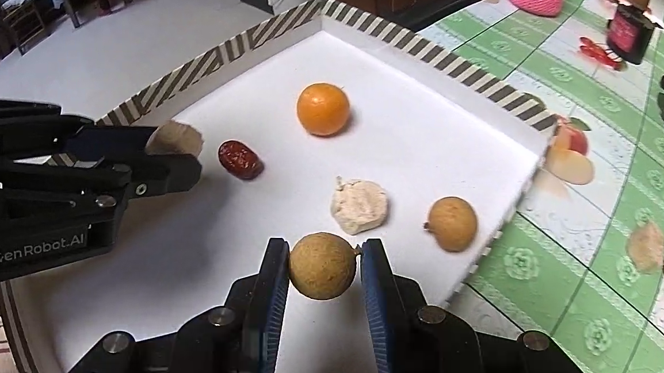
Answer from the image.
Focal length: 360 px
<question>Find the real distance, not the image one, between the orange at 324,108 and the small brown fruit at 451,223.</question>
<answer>10.3 centimeters</answer>
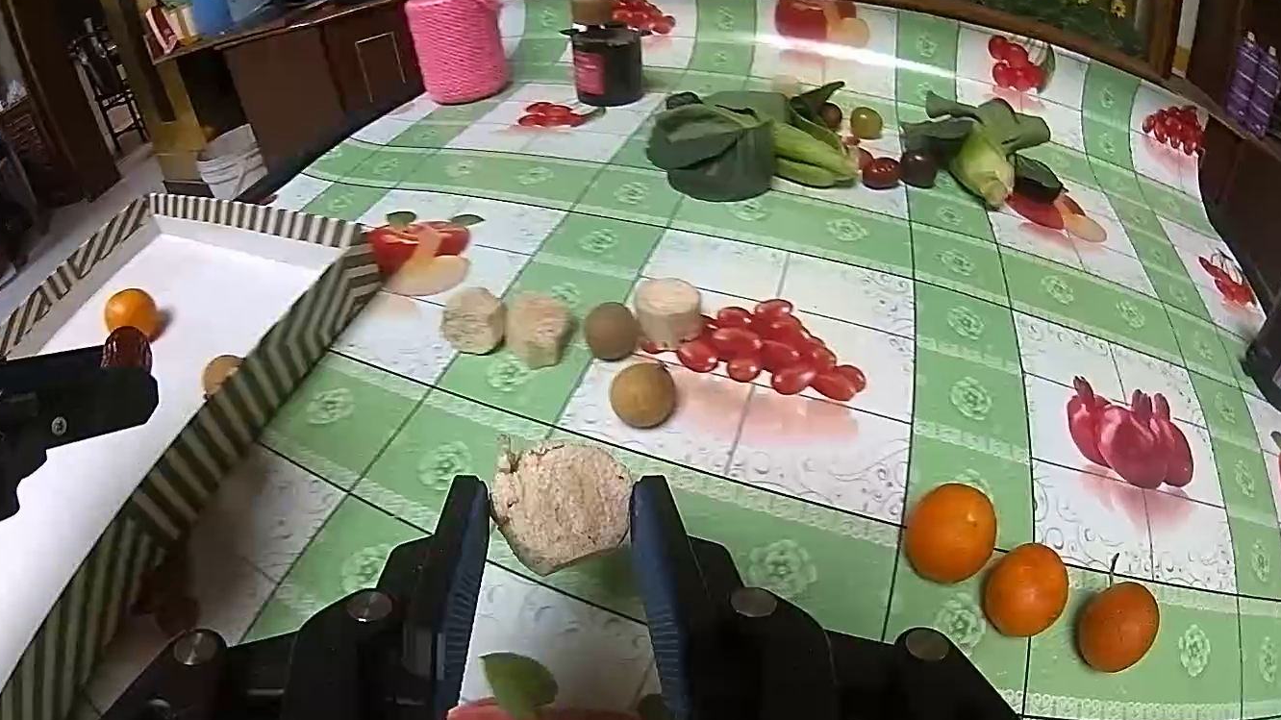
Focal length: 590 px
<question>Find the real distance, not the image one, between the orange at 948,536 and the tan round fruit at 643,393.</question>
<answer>11.8 centimeters</answer>
